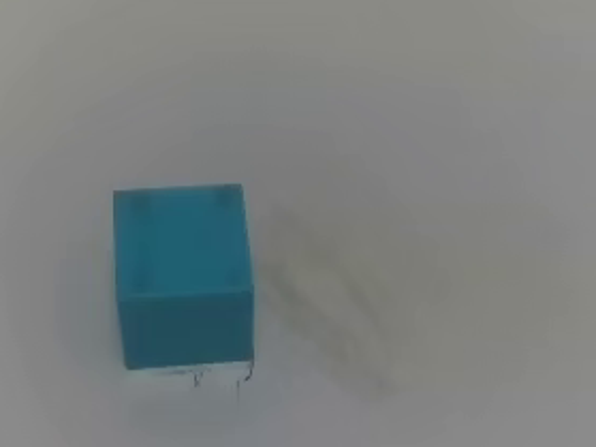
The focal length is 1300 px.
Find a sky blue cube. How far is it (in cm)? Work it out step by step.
Position in the image: (182, 240)
Endpoints: (179, 189), (189, 364)
Span in pixels = √((189 − 179)² + (364 − 189)²) = 175 px
True span ≈ 5.2 cm
Depth = focal length × true span / span in pixels = 1300 × 5.2 / 175 = 38.6 cm
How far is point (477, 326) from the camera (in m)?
0.405
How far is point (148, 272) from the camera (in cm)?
36.3
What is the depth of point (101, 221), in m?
0.422
